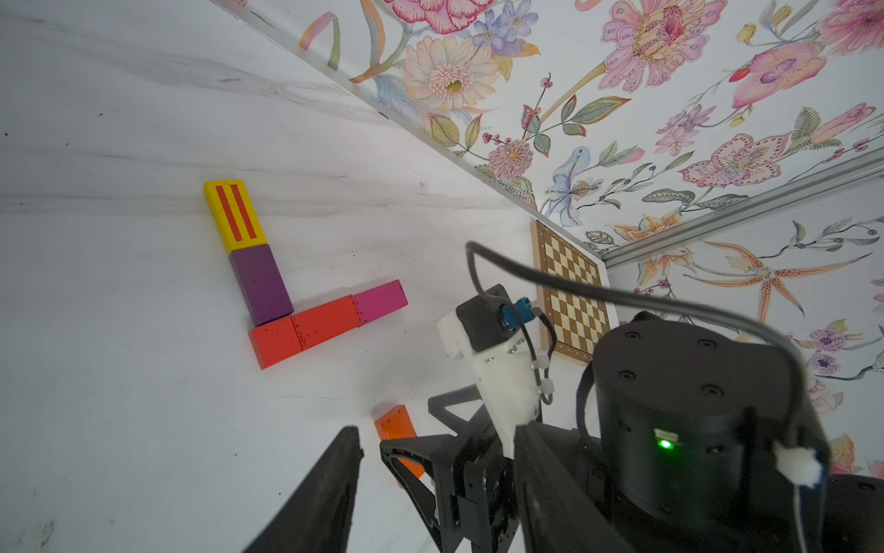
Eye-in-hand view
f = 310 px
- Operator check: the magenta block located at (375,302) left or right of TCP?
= left
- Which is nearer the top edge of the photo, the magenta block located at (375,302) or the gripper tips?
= the magenta block located at (375,302)
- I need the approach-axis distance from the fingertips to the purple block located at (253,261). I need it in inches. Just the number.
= 6.6
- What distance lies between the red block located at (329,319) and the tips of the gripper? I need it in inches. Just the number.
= 8.1
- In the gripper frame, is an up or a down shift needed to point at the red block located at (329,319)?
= down
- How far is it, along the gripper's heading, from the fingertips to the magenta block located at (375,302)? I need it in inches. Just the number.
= 8.0
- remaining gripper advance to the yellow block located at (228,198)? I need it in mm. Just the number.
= 191
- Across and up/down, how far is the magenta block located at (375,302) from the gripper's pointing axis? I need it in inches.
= 2.5 to the left, 3.2 down
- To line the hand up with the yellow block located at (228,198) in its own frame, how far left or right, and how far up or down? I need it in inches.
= 6.8 to the left, 0.8 up
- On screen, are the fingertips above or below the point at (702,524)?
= above
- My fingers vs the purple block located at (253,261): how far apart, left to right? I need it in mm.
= 151 to the left
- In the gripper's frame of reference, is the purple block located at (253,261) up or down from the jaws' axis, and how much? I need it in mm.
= 21 down
